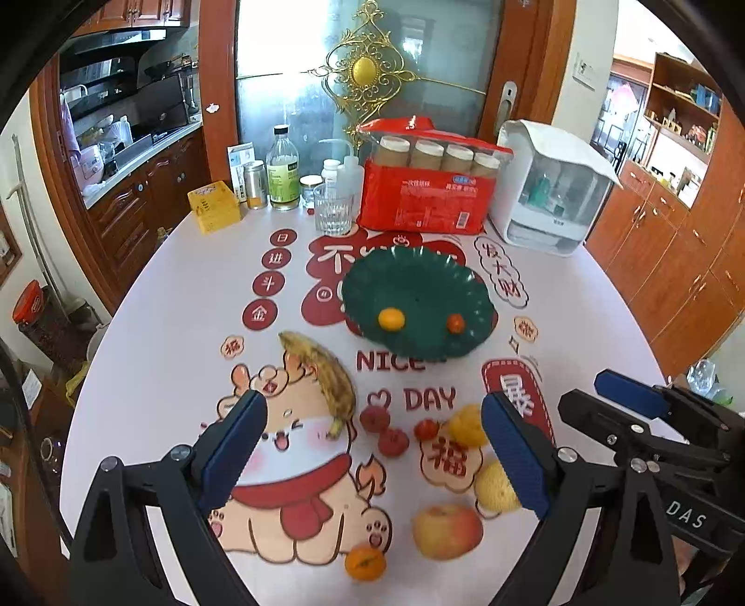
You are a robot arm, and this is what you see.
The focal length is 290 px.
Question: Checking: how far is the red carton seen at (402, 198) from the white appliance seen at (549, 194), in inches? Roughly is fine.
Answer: Best guess: 14 in.

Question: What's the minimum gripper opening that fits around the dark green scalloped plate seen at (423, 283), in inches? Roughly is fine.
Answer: I'd put it at 9 in.

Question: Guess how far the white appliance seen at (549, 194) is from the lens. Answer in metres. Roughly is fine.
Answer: Approximately 0.51 m.

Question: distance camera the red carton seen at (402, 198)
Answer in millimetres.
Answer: I'd estimate 520 mm.

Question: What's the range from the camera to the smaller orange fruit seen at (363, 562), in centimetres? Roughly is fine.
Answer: It's roughly 19 cm from the lens.

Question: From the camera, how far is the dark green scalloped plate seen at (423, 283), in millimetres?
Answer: 481 mm or so.

